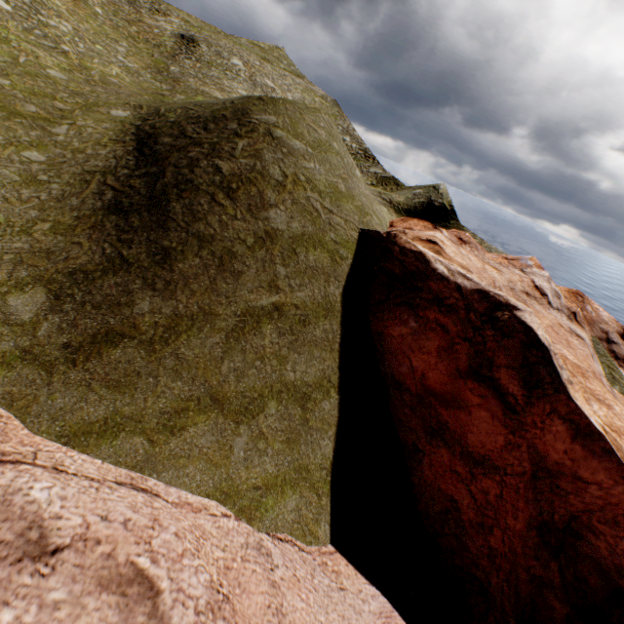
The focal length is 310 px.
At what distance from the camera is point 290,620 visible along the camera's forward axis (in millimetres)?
9461

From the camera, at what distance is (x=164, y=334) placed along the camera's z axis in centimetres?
1248

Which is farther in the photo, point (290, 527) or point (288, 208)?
point (288, 208)

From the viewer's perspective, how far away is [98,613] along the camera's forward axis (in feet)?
23.2

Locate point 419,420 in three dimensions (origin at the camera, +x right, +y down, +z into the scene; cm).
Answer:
(538, 543, 1559)

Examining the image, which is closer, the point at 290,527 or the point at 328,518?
the point at 290,527

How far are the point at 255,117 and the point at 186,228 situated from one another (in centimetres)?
880

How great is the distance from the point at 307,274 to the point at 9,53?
25.8 meters

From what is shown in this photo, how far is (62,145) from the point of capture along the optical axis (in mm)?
16906

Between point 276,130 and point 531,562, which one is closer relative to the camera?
point 531,562

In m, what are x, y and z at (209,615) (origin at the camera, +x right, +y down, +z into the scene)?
(-2.67, 7.87, 8.09)

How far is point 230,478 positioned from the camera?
1146 centimetres

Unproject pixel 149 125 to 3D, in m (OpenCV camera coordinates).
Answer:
(-9.89, -11.38, 19.02)

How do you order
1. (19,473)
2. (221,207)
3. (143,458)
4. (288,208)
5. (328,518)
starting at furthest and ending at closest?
(288,208), (221,207), (328,518), (143,458), (19,473)

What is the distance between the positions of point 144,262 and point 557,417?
60.0 feet

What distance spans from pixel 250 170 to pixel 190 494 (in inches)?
585

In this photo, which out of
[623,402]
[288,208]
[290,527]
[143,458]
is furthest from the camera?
[623,402]

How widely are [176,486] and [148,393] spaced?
133 inches

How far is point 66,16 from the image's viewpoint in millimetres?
28453

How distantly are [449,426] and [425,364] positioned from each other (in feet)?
10.2

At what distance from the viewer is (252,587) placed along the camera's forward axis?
31.1 feet

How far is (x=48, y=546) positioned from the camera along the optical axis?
24.6 ft

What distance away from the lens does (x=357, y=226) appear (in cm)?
1903
